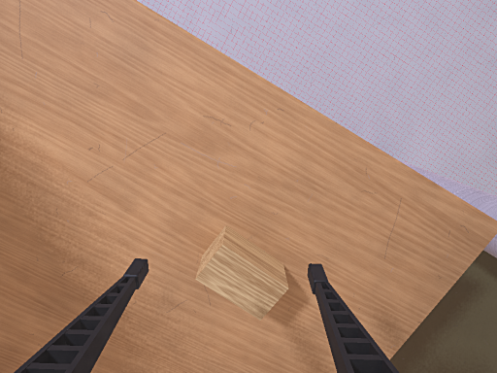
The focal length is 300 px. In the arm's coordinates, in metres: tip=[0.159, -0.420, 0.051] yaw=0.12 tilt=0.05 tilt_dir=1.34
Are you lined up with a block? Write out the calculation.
Block: pixel (243, 273)
Spot straight below the gripper: (236, 192)
Error right in the picture ≈ 0.007 m
Error up in the picture ≈ -0.058 m
Picture right, in the arm's axes = (cos(yaw), sin(yaw)) = (cos(0.12), sin(0.12)) = (0.993, 0.120)
Picture up, in the arm's axes = (-sin(yaw), cos(yaw)) = (-0.120, 0.993)
Move = error right × picture right + error up × picture up = 0.007 × (0.993, 0.120) + (-0.058) × (-0.120, 0.993) = (0.014, -0.057) m
Target = tip + move = (0.159, -0.420) + (0.014, -0.057) = (0.173, -0.477) m
Distance to move = √(0.014² + (-0.057)²) = 0.059 m
Lined up (within 0.02 m)? 0.059 ≥ 0.02, so no
